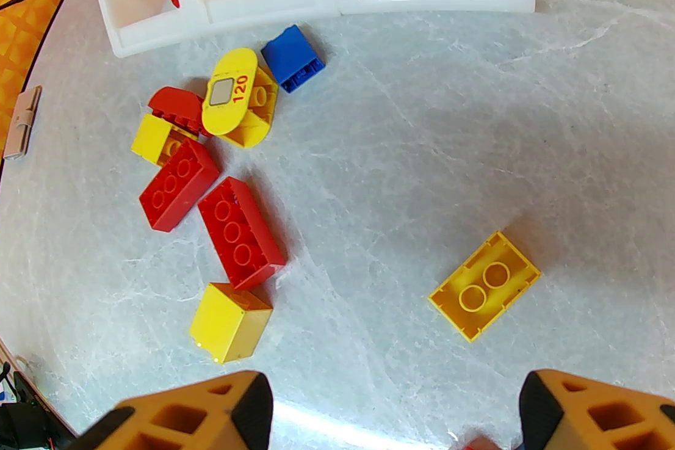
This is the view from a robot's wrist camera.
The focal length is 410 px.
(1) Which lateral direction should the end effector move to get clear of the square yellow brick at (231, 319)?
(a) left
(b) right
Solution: b
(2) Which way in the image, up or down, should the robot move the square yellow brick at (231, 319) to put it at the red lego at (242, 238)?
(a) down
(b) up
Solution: b
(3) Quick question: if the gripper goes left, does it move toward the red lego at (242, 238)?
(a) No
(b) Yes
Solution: b
